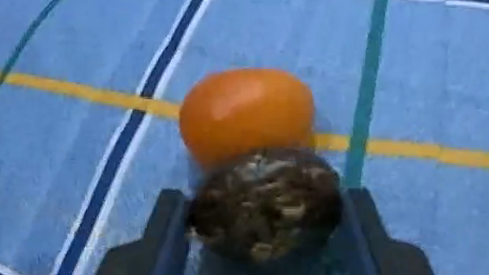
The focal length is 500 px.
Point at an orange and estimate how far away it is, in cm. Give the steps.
Position in the image: (247, 114)
Edges: (179, 129), (313, 97)
Size in the image = sqrt((313 - 179)^2 + (129 - 97)^2) = 138 px
Physical size ≈ 4.0 cm
Distance from the camera = focal length * physical size / size in the image = 500 * 4.0 / 138 = 14.5 cm
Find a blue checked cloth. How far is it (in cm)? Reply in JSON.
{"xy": [478, 27], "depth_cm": 17.9}
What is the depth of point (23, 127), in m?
0.180
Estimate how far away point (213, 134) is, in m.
0.136
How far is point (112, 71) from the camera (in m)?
0.192
